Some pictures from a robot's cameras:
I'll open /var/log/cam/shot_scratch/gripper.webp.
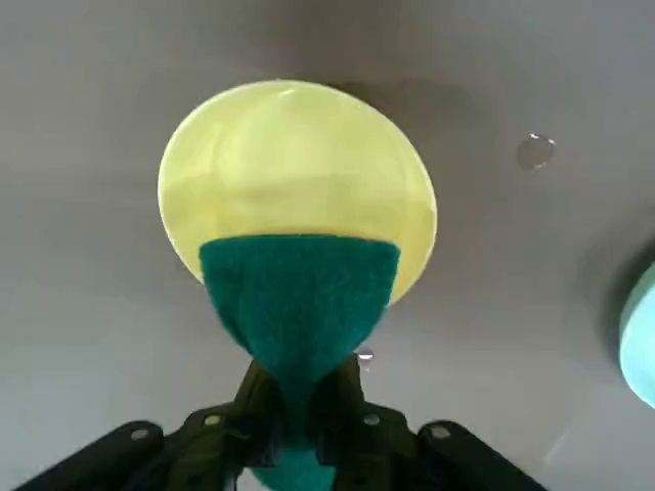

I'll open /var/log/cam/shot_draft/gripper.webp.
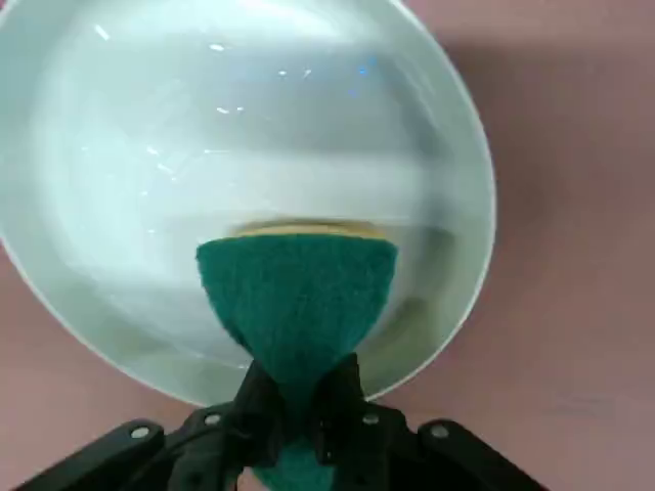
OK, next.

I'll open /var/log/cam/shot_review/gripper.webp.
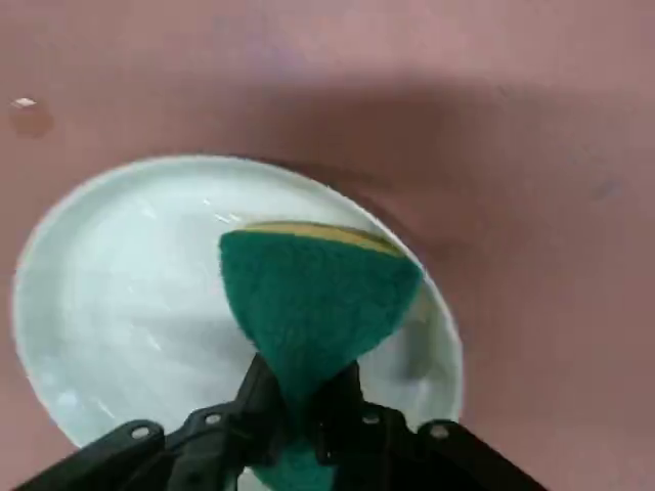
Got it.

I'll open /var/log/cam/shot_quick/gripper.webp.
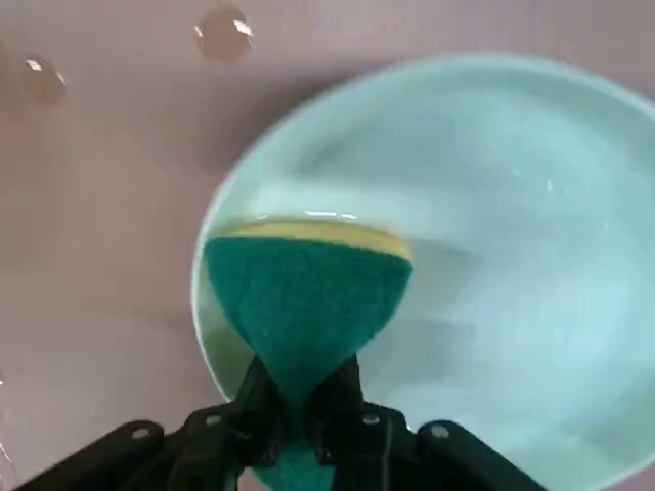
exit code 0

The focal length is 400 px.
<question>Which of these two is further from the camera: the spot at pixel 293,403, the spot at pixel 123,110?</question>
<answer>The spot at pixel 123,110 is more distant.</answer>
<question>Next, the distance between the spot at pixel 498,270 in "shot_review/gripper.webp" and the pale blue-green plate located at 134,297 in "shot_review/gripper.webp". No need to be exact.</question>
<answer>About 15 cm apart.</answer>
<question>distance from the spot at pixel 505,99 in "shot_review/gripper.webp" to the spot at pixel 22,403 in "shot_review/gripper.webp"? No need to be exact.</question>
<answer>I get 27 cm.</answer>
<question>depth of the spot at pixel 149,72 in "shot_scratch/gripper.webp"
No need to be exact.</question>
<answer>18 cm, roughly.</answer>
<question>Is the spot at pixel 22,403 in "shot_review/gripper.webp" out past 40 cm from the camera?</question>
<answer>no</answer>
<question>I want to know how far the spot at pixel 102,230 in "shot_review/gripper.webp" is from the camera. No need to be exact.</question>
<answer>Roughly 16 cm from the viewpoint.</answer>
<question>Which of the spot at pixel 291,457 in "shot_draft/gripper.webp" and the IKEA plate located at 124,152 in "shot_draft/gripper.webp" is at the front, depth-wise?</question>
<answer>The spot at pixel 291,457 in "shot_draft/gripper.webp", by the look of it.</answer>
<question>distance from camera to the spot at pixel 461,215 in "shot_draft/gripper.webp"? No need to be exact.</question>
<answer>Depth: 14 cm.</answer>
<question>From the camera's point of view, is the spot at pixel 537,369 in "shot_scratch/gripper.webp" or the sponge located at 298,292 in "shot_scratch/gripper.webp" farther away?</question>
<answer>Farther: the spot at pixel 537,369 in "shot_scratch/gripper.webp"</answer>
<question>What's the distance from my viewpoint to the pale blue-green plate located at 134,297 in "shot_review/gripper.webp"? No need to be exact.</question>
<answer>Looks like 17 cm.</answer>
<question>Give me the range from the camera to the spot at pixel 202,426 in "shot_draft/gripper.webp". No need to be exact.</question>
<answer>10 cm, roughly.</answer>
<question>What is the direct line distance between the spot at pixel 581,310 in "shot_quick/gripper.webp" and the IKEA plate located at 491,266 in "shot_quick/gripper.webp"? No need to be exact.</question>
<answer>Somewhere around 4 cm.</answer>
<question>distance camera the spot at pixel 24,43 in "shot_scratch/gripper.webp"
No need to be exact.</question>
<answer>That's 18 cm.</answer>
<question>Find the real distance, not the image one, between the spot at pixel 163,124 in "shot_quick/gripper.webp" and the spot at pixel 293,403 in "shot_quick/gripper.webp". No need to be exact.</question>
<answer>My estimate is 11 cm.</answer>
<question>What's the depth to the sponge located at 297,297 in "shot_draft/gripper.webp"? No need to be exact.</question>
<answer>Close to 13 cm.</answer>
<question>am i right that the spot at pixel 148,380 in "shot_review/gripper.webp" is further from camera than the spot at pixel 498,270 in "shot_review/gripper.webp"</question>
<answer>yes</answer>
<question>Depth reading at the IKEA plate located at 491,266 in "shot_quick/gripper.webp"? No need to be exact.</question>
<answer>The depth is 14 cm.</answer>
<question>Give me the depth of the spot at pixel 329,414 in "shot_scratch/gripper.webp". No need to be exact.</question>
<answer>Around 11 cm.</answer>
